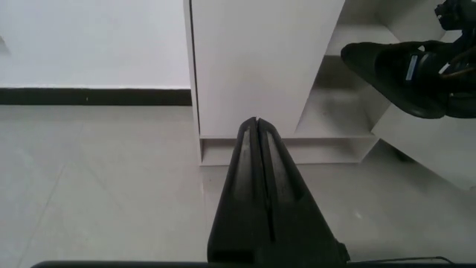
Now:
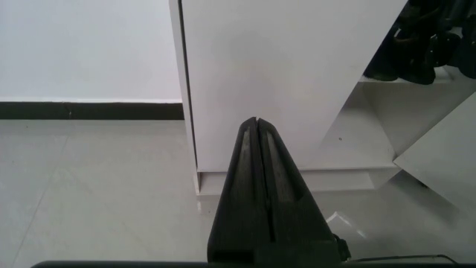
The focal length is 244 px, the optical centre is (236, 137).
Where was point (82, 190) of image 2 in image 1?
[99, 162]
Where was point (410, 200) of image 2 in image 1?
[390, 170]
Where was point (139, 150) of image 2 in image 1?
[148, 130]
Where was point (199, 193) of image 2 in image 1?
[201, 163]
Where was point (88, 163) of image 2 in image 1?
[103, 141]
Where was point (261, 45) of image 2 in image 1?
[249, 16]
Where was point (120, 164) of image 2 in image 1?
[131, 142]
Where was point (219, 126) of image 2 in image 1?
[218, 90]
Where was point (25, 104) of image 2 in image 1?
[49, 91]
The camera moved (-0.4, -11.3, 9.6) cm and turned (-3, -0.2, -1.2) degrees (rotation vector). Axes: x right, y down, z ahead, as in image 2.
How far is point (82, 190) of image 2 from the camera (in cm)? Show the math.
Same point in image 1: (99, 162)
Lens distortion: small
Corrected for the turn = (99, 162) rotated by (3, 0.2, 1.2) degrees = (100, 146)
Disparity in y = 146 - 190 = -44 px
Pixels from centre = 146 - 137 = 9 px
Depth = (focal length · move down - pixels from centre · move ahead) / disparity = (244 · (-11.3) - 9 · 9.6) / (-44) = (-2757.2 - 86.4) / (-44) = -2843.6 / (-44) = 64.6 cm
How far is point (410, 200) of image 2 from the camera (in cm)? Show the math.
Same point in image 1: (390, 170)
Lens distortion: small
Corrected for the turn = (390, 170) rotated by (3, 0.2, 1.2) degrees = (390, 160)
Disparity in y = 160 - 200 = -40 px
Pixels from centre = 160 - 137 = 23 px
Depth = (focal length · move down - pixels from centre · move ahead) / disparity = (244 · (-11.3) - 23 · 9.6) / (-40) = (-2757.2 - 220.8) / (-40) = -2978 / (-40) = 74.5 cm
